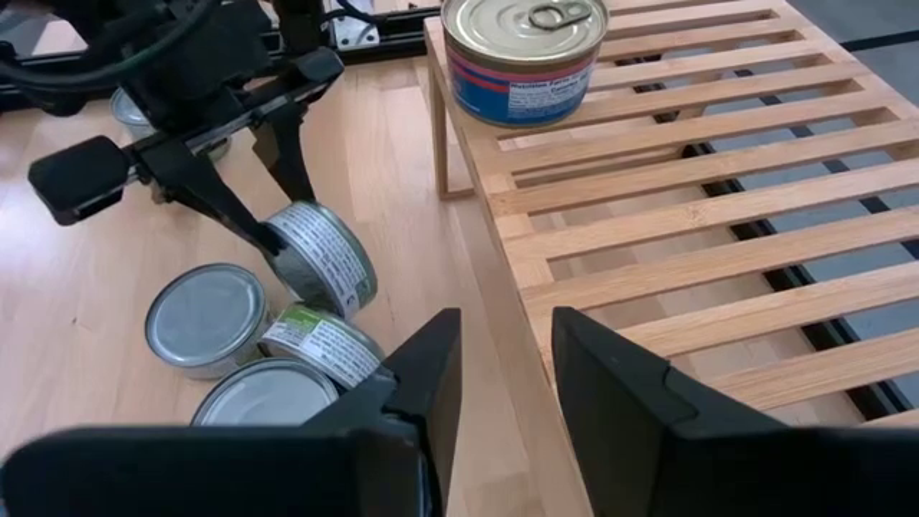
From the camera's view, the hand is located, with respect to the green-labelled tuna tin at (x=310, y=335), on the right.
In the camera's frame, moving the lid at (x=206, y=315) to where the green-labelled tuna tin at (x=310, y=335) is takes 9.8 centimeters right, 0.4 centimeters down and 6.7 centimeters back.
